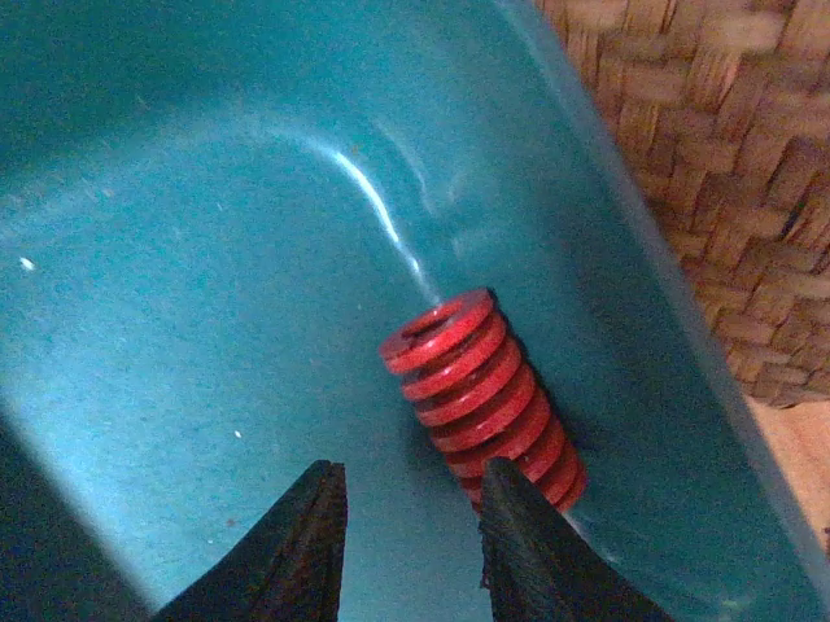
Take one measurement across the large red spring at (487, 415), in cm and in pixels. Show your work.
True span ≈ 2.7 cm
Edges: (436, 446), (538, 386)
Apparent span = sqrt((538 - 436)^2 + (446 - 386)^2) = 118 px
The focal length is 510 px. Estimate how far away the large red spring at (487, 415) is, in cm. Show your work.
Distance from the camera = focal length * true span / apparent span = 510 * 2.7 / 118 = 11.7 cm
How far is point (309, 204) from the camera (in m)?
0.12
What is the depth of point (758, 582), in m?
0.10
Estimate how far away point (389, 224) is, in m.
0.13
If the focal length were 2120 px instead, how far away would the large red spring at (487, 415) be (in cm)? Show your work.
Distance from the camera = focal length * true span / apparent span = 2120 * 2.7 / 118 = 48.5 cm
